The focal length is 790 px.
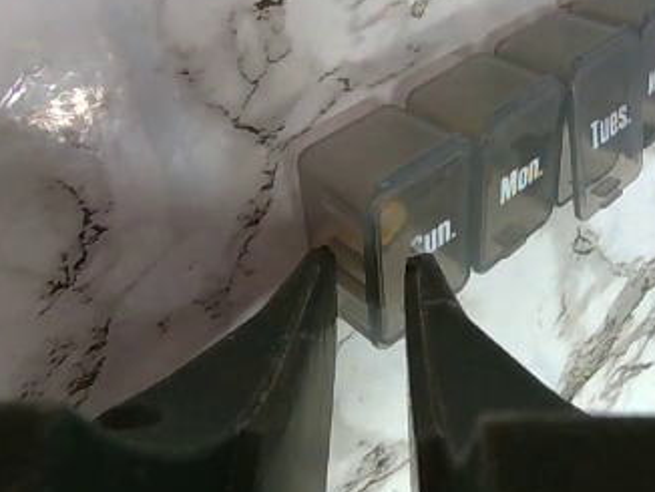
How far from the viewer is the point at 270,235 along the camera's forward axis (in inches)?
6.10

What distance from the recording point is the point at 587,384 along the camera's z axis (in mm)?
257

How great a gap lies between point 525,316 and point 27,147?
0.479ft

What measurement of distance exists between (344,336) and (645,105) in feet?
0.30

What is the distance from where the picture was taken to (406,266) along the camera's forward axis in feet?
0.45

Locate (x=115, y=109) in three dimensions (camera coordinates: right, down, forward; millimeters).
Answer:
(-34, -22, 127)

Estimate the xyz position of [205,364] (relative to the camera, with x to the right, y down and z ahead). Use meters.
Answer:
(-0.014, 0.014, 0.096)

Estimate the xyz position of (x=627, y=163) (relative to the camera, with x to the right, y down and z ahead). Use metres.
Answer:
(0.073, -0.020, 0.184)

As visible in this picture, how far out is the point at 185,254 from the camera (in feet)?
0.47

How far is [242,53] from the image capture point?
0.455 ft

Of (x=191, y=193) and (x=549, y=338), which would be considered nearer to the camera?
(x=191, y=193)

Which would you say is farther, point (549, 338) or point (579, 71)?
point (549, 338)

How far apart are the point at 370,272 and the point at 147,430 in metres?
0.07

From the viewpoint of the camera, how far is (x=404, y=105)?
166 millimetres

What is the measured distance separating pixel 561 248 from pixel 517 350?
0.03 meters

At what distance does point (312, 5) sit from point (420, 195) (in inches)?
1.62

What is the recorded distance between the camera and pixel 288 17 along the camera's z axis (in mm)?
142

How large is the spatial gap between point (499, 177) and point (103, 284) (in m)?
0.08

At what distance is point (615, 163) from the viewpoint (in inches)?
7.07

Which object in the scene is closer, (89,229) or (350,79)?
(89,229)

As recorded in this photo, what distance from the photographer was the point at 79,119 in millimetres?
125

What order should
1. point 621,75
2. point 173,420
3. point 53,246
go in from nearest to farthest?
point 173,420, point 53,246, point 621,75

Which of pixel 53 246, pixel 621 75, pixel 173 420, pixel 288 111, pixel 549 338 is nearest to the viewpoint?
pixel 173 420
